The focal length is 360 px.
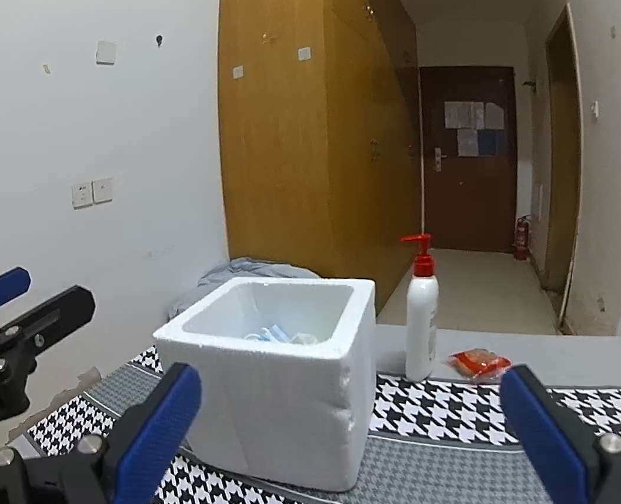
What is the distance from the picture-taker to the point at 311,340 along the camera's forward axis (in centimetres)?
37.2

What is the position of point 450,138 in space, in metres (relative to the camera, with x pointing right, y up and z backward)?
(1.465, 1.232, -3.512)

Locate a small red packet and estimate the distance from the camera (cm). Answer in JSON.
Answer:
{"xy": [478, 363], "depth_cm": 44.0}

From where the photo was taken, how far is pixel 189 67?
1.46 meters

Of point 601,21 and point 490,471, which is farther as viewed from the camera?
point 601,21

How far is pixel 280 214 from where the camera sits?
168.0cm

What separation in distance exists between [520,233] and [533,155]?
0.84 meters

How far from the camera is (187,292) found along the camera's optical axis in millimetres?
1570

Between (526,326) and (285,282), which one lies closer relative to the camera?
(285,282)

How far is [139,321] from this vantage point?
1333 millimetres

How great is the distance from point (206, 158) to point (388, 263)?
1492 millimetres

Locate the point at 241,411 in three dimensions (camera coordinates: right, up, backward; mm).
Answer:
(-62, -137, -287)

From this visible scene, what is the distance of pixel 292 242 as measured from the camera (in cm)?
169.4

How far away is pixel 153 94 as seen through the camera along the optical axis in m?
1.30

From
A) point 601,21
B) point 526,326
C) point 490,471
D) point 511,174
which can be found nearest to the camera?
point 490,471

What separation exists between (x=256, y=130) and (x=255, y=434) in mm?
1536

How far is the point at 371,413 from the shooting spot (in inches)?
15.54

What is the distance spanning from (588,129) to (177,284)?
2.19m
